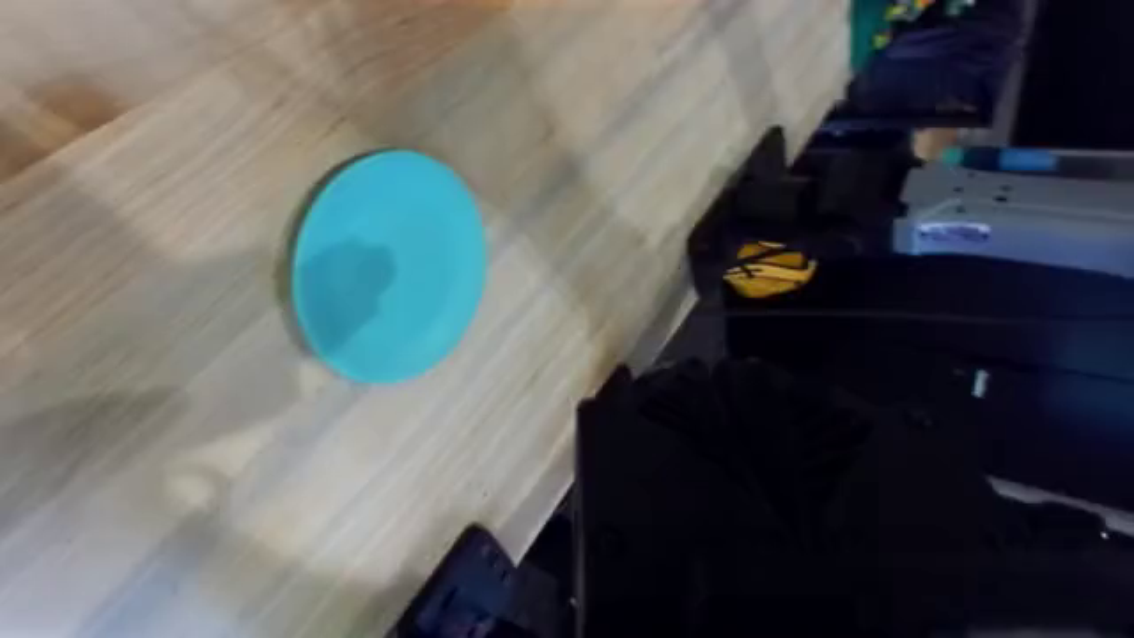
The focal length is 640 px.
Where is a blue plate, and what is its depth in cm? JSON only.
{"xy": [392, 254], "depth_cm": 32.2}
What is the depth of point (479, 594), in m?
0.415
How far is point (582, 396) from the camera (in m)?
0.486
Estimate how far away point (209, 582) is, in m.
0.284
